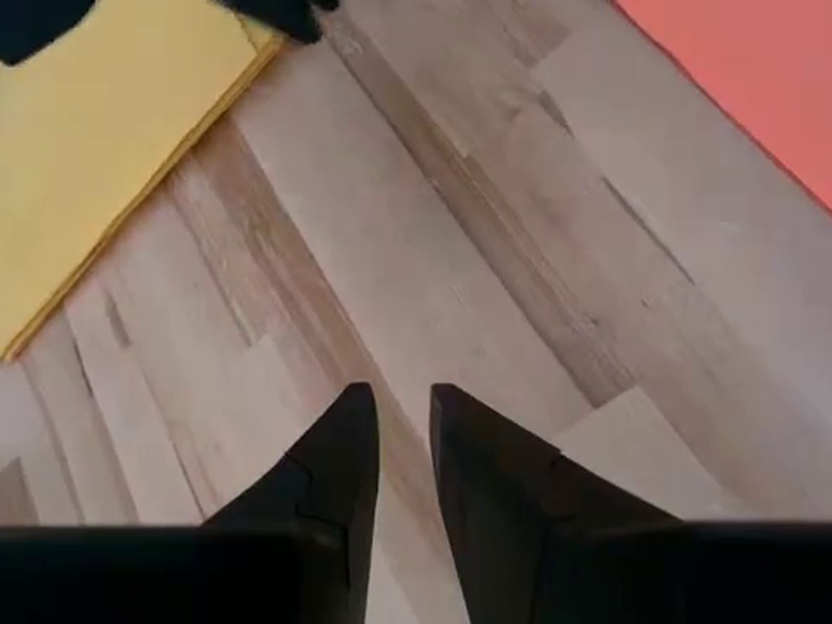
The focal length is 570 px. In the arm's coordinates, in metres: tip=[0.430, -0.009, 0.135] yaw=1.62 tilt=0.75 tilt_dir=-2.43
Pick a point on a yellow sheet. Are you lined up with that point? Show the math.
Yellow sheet: at (71, 127)
Spot straight below the gripper: (559, 423)
Gap right in the image ≈ -0.306 m
Gap up in the image ≈ 0.205 m
Image right, in the arm's axes = (cos(yaw), sin(yaw)) = (cos(1.62), sin(1.62)) = (-0.049, 0.999)
Image up, in the arm's axes = (-sin(yaw), cos(yaw)) = (-0.999, -0.049)
Move = gap right × image right + gap up × image up = -0.306 × (-0.049, 0.999) + 0.205 × (-0.999, -0.049) = (-0.190, -0.316) m
New position = tip + move = (0.430, -0.009) + (-0.190, -0.316) = (0.240, -0.325) m
Length of the move = √((-0.190)² + (-0.316)²) = 0.369 m
Lined up (within 0.02 m)? 0.369 ≥ 0.02, so no
